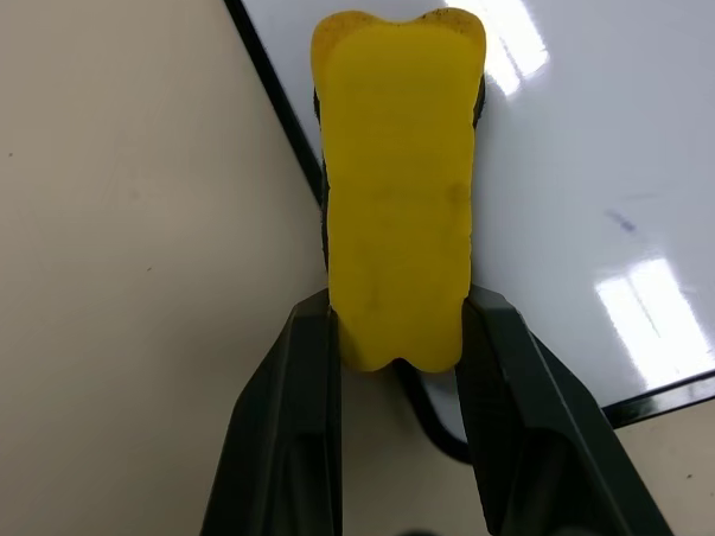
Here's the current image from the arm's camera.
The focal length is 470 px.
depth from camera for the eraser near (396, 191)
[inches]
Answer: The depth is 3.3 inches.
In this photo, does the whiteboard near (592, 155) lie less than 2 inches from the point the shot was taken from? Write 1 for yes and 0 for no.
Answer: 0
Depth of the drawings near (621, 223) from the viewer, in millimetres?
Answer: Somewhere near 101 millimetres.
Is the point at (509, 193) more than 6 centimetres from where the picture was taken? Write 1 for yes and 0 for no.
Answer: 1
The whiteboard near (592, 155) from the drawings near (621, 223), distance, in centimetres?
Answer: About 1.6 centimetres.
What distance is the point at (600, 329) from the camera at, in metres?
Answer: Approximately 0.102 metres.
